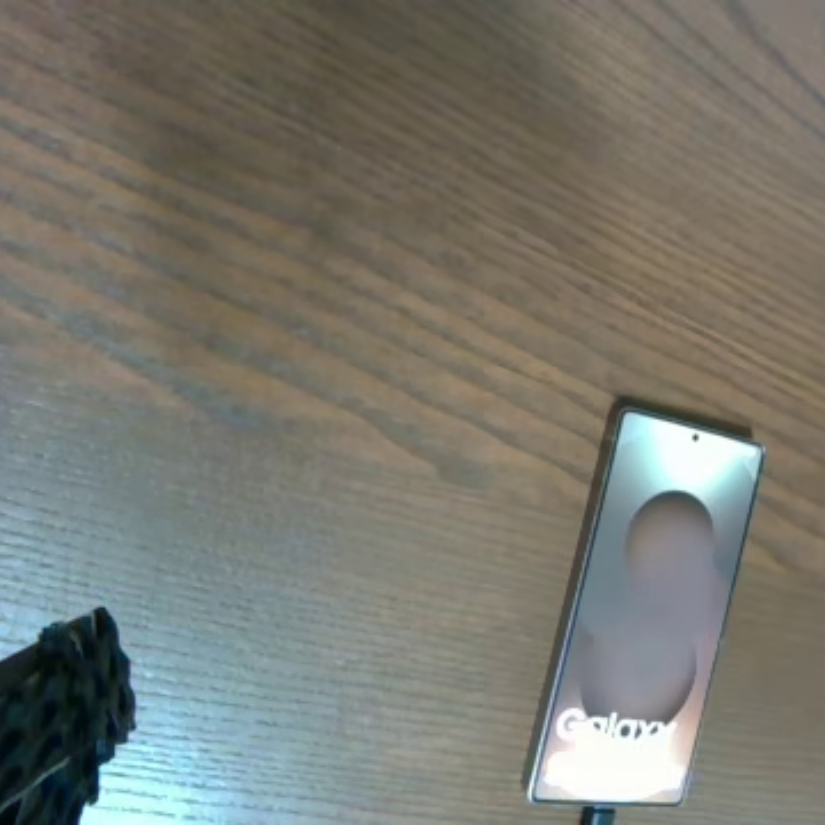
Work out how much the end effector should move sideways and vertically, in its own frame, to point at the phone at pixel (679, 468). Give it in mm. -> right: 80 millimetres, down: 85 millimetres
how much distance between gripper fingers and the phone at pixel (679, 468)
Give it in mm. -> 230 millimetres
